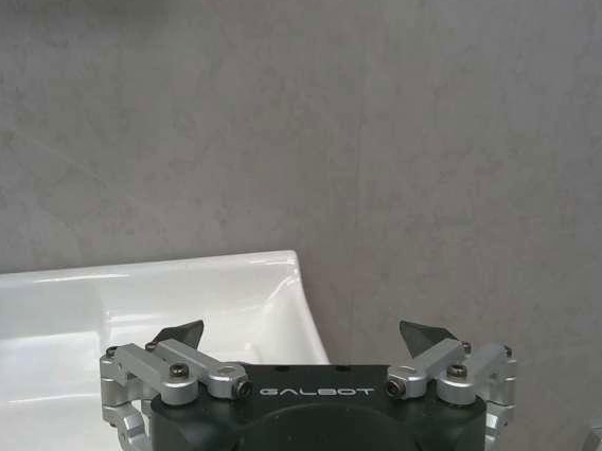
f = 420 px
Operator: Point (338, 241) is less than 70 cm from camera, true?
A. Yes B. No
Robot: A
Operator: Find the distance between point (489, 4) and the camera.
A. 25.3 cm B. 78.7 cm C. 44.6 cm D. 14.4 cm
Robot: C
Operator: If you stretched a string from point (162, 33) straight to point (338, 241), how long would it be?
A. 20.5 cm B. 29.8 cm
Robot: B
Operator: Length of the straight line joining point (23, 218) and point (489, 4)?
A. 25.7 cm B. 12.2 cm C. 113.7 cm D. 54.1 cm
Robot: D
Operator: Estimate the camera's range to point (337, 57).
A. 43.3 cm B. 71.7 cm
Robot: A
